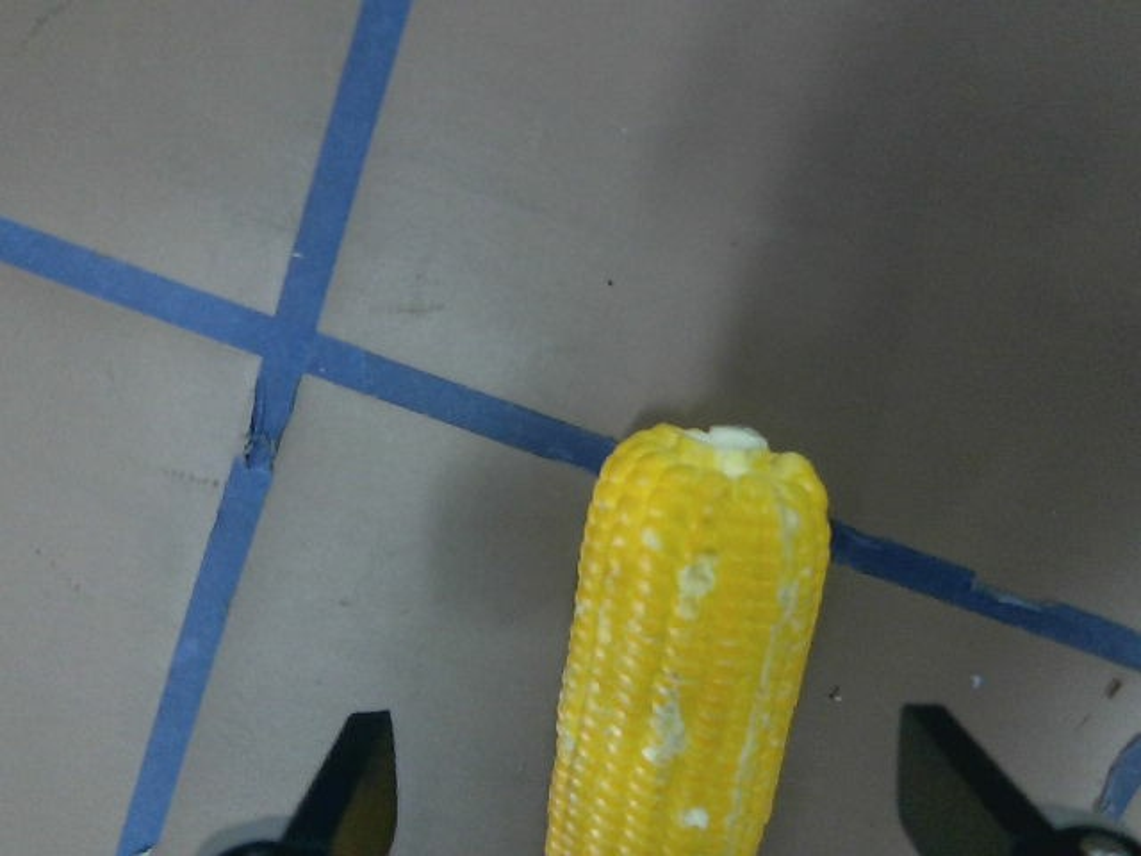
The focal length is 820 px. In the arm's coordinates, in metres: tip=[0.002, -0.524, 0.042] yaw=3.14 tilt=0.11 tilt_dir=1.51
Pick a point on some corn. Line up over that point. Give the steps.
Corn: at (696, 642)
Going straight down, the gripper lands at: (638, 717)
Offset right in the picture ≈ 0.011 m
Offset up in the picture ≈ 0.017 m
Picture right, in the arm's axes = (cos(yaw), sin(yaw)) = (cos(3.14), sin(3.14)) = (-1.000, 0.002)
Picture up, in the arm's axes = (-sin(yaw), cos(yaw)) = (-0.002, -1.000)
Move = offset right * picture right + offset up * picture up = 0.011 * (-1.000, 0.002) + 0.017 * (-0.002, -1.000) = (-0.011, -0.017) m
New position = tip + move = (0.002, -0.524) + (-0.011, -0.017) = (-0.009, -0.541) m
Length of the move = sqrt((-0.011)^2 + (-0.017)^2) = 0.02025 m
Lined up before the move (within 0.02 m)? 0.02025 >= 0.02, so no
